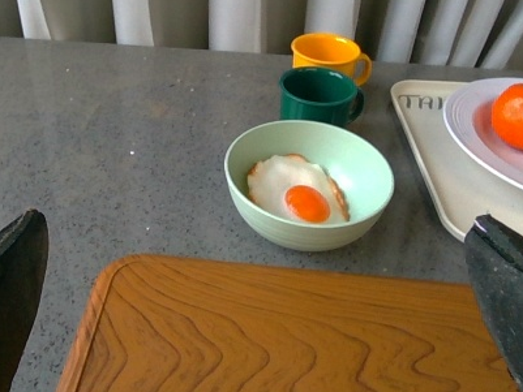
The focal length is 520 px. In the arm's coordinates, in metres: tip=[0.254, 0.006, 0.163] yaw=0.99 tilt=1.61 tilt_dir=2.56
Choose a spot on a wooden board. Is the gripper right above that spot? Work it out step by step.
Wooden board: pixel (187, 340)
Where the gripper would land: below the image
Gap right in the image ≈ -0.013 m
Gap up in the image ≈ 0.141 m
Image right, in the arm's axes = (cos(yaw), sin(yaw)) = (cos(0.99), sin(0.99)) = (0.549, 0.836)
Image up, in the arm's axes = (-sin(yaw), cos(yaw)) = (-0.836, 0.549)
Move = gap right · image right + gap up · image up = -0.013 · (0.549, 0.836) + 0.141 · (-0.836, 0.549) = (-0.125, 0.067) m
New position = tip + move = (0.254, 0.006) + (-0.125, 0.067) = (0.129, 0.073) m
Length of the move = √((-0.125)² + 0.067²) = 0.142 m
Lined up (within 0.02 m)? 0.142 ≥ 0.02, so no
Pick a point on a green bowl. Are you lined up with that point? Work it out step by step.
Green bowl: pixel (358, 167)
Where the gripper would land: below the image
Gap right in the image ≈ 0.125 m
Gap up in the image ≈ 0.285 m
Image right, in the arm's axes = (cos(yaw), sin(yaw)) = (cos(0.99), sin(0.99)) = (0.549, 0.836)
Image up, in the arm's axes = (-sin(yaw), cos(yaw)) = (-0.836, 0.549)
Move = gap right · image right + gap up · image up = 0.125 · (0.549, 0.836) + 0.285 · (-0.836, 0.549) = (-0.170, 0.261) m
New position = tip + move = (0.254, 0.006) + (-0.170, 0.261) = (0.084, 0.267) m
Length of the move = √((-0.170)² + 0.261²) = 0.311 m
Lined up (within 0.02 m)? 0.311 ≥ 0.02, so no
